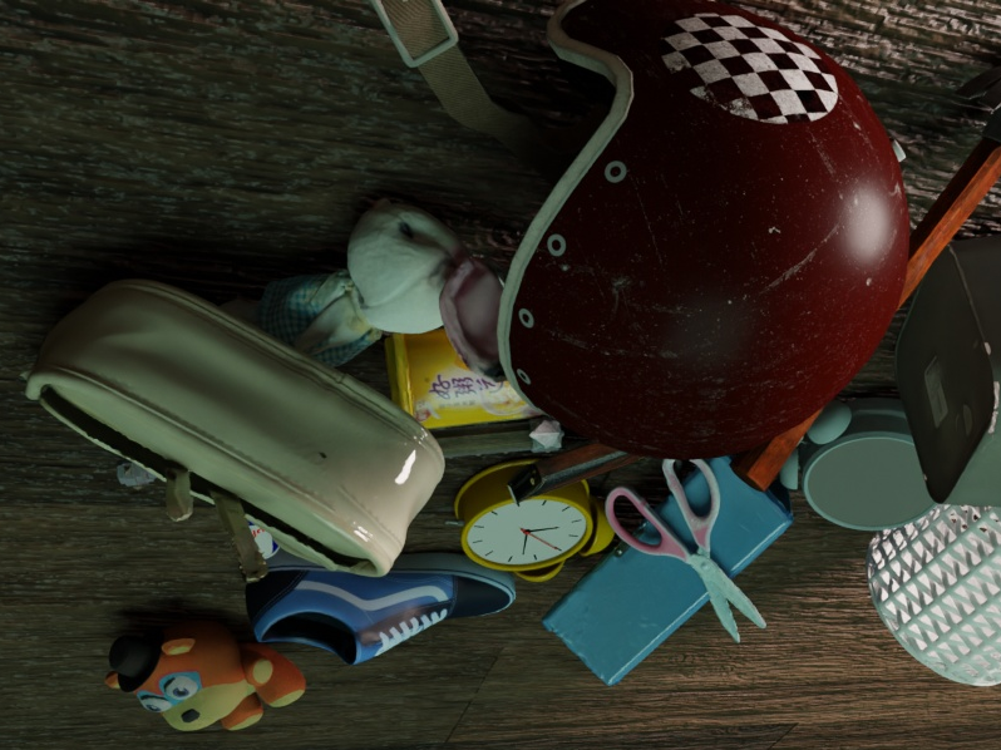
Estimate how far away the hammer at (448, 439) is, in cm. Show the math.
Edges: (114, 473), (565, 433)
Real size across the line of sight ≈ 31.9 cm
Apparent size = √((565 - 114)² + (473 - 433)²) = 453 px
Focal length ≈ 1150 px
Distance = focal length · real size / apparent size = 1150 · 31.9 / 453 = 81.0 cm
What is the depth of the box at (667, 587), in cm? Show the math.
Edges: (590, 671), (778, 485)
Real size across the line of sight ≈ 23.4 cm
Apparent size = √((778 - 590)² + (671 - 485)²) = 264 px
Distance = focal length · real size / apparent size = 1150 · 23.4 / 264 = 101.9 cm
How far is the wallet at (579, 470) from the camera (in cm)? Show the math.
Edges: (512, 499), (640, 456)
Real size across the line of sight ≈ 10.3 cm
Apparent size = √((640 - 512)² + (499 - 456)²) = 135 px
Distance = focal length · real size / apparent size = 1150 · 10.3 / 135 = 87.7 cm
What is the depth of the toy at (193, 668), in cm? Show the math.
Edges: (122, 635), (278, 707)
Real size across the line of sight ≈ 15.4 cm
Apparent size = √((278 - 122)² + (707 - 635)²) = 172 px
Distance = focal length · real size / apparent size = 1150 · 15.4 / 172 = 103.0 cm
